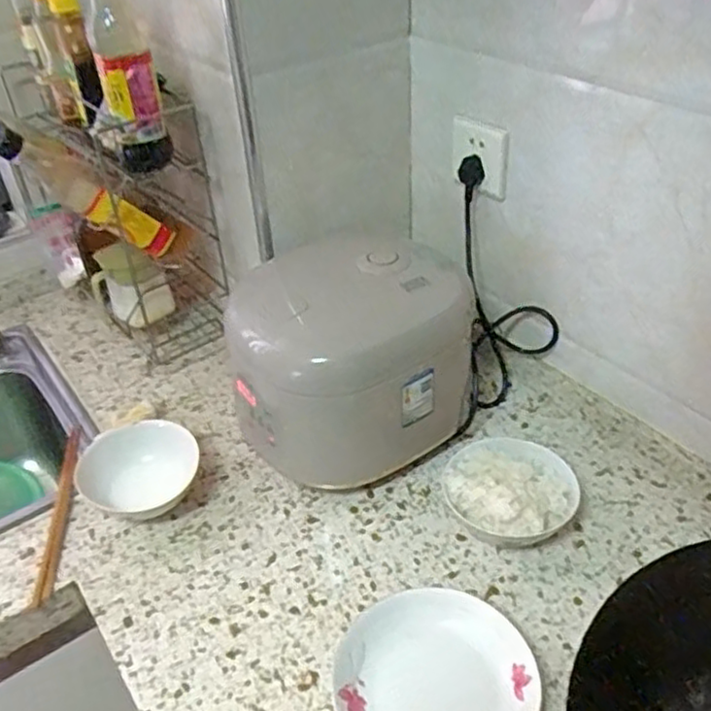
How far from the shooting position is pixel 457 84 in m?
0.838

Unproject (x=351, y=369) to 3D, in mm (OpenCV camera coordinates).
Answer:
(-4, 14, 693)

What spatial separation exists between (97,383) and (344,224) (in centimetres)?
41.4

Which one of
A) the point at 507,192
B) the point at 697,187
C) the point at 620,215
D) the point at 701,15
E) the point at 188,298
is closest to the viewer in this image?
the point at 701,15

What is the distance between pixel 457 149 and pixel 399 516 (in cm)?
44.7

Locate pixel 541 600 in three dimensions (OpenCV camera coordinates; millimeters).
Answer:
(180, 238, 678)

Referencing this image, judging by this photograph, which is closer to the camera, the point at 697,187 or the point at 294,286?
the point at 697,187

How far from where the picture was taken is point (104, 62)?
75.2 centimetres

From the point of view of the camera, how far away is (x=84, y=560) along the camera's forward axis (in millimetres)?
740

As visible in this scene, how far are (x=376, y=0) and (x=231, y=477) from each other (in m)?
0.579

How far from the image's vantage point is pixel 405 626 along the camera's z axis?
0.637 metres

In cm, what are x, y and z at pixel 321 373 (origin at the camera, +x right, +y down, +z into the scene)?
(-3.4, 1.8, 69.3)

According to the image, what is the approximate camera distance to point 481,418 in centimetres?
86.5

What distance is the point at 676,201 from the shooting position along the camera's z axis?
665 millimetres

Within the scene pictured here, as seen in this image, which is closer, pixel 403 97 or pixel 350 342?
pixel 350 342

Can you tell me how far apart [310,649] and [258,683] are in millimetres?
54

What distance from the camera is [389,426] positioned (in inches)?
29.08

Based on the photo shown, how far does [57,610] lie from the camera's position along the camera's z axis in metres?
0.724

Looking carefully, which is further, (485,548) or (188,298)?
(188,298)

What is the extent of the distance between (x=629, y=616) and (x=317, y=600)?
0.997 ft

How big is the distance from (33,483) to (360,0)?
830 mm

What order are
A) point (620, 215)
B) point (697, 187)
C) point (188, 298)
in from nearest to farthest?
1. point (697, 187)
2. point (620, 215)
3. point (188, 298)

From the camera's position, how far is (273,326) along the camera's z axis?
0.756 meters
